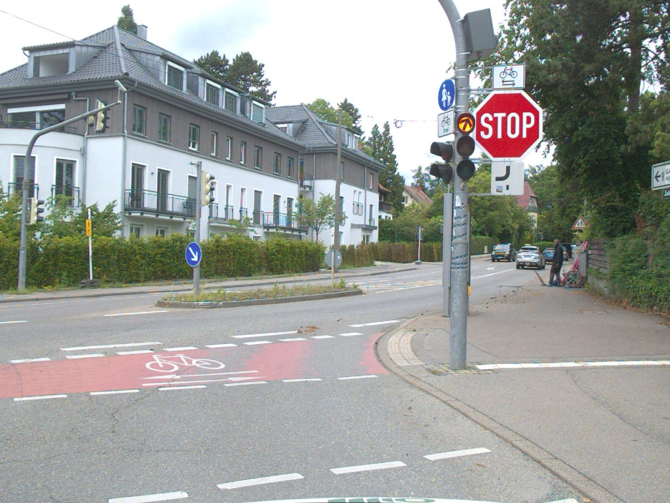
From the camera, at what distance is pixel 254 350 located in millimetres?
10181

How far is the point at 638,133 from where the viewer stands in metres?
15.7

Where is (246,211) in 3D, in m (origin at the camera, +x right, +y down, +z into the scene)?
(-6.11, -2.65, 46.73)

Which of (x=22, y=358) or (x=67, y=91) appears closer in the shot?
(x=22, y=358)

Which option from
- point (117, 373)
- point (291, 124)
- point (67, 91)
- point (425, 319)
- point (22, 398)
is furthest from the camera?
point (291, 124)

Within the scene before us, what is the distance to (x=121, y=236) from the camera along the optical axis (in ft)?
116

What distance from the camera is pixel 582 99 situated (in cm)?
1907

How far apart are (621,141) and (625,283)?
4.42 m

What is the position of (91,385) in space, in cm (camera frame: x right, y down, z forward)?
(-267, 140, 749)

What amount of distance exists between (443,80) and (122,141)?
2938 cm

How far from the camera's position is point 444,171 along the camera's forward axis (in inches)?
353

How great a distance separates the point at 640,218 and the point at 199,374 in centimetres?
1321

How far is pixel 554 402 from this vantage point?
22.8ft

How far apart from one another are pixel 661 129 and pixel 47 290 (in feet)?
69.3

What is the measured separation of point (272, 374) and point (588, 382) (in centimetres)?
378

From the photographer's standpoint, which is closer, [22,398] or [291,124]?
[22,398]

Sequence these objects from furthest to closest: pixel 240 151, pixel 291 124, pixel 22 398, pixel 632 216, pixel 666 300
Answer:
pixel 291 124
pixel 240 151
pixel 632 216
pixel 666 300
pixel 22 398

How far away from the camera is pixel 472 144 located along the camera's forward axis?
8609mm

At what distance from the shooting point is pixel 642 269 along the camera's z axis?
53.8 feet

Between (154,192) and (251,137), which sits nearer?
(154,192)

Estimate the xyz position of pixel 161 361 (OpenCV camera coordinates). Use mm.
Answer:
(-2318, 1394, 9078)

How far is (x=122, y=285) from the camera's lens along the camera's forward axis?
27.5 metres

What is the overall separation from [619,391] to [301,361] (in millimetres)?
4044
